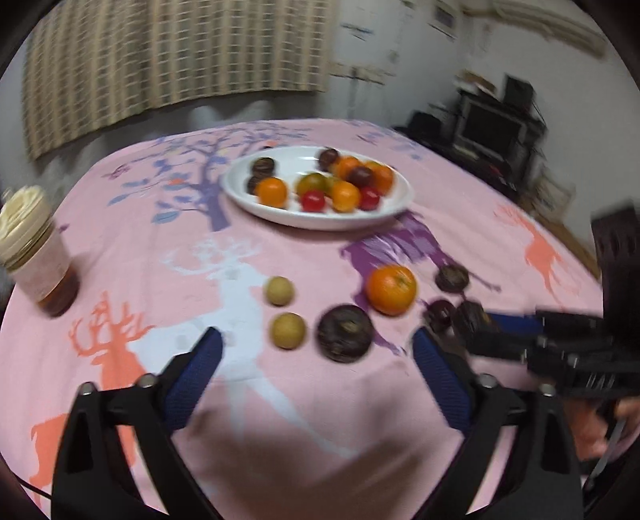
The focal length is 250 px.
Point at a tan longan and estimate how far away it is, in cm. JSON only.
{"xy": [287, 330], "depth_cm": 15.6}
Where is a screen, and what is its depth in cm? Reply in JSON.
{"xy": [492, 128], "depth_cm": 103.5}
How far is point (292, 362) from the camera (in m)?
0.158
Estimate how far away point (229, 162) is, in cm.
40.3
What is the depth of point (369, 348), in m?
0.159
